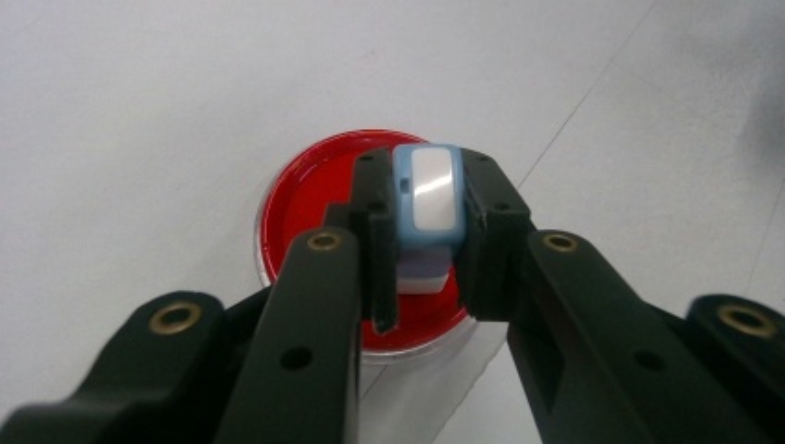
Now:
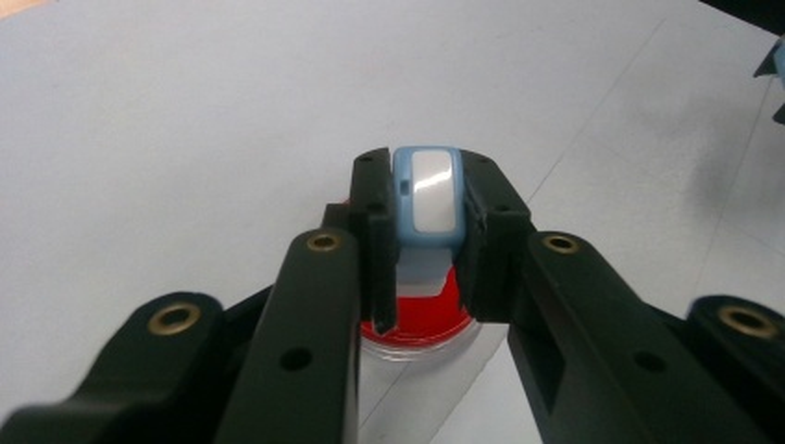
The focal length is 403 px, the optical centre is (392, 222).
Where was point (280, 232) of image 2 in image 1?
[221, 195]
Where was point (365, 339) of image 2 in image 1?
hidden
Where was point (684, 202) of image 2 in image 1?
[741, 149]
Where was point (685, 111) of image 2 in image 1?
[745, 34]
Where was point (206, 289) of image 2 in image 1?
[120, 273]
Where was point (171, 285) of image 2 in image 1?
[72, 269]
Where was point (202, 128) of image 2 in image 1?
[122, 60]
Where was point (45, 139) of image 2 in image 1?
out of view
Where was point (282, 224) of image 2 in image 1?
[224, 185]
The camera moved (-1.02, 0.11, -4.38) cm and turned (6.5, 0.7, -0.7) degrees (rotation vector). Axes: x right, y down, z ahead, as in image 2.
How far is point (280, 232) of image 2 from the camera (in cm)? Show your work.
Same point in image 1: (221, 195)
Lens distortion: small
With the camera's turn undone = (221, 195) rotated by (-6.5, -0.7, 0.7) degrees = (215, 239)
Shift in x = 215 - 280 = -65 px
Pixels from centre = 215 - 392 = -177 px
Depth = (focal length · move right - pixels from centre · move ahead) / shift = (403 · (-1.02) - (-177) · (-4.38)) / (-65) = (-411.06 - 775.26) / (-65) = -1186.32 / (-65) = 18.3 cm
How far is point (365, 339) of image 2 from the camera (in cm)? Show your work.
Same point in image 1: hidden, so can't triangulate
Depth ≈ 15.3 cm
